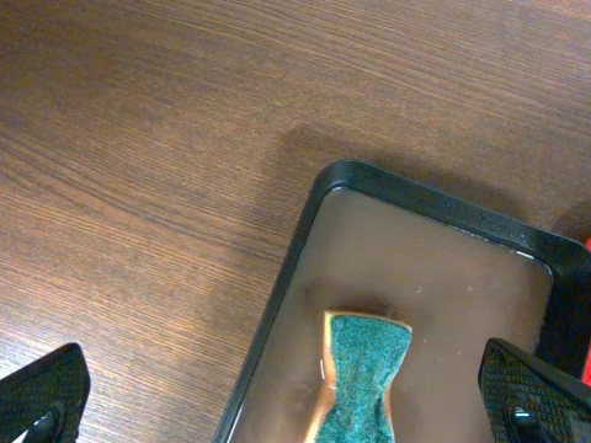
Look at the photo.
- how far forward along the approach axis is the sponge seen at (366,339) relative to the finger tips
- 11.8 cm
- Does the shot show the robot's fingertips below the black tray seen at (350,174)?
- yes
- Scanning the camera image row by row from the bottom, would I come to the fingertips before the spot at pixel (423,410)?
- no
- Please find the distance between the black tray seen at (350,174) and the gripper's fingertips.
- 19.4 cm
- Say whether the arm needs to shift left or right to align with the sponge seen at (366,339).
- right
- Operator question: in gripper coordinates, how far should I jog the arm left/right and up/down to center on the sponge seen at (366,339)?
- right by 4.9 cm; down by 10.0 cm
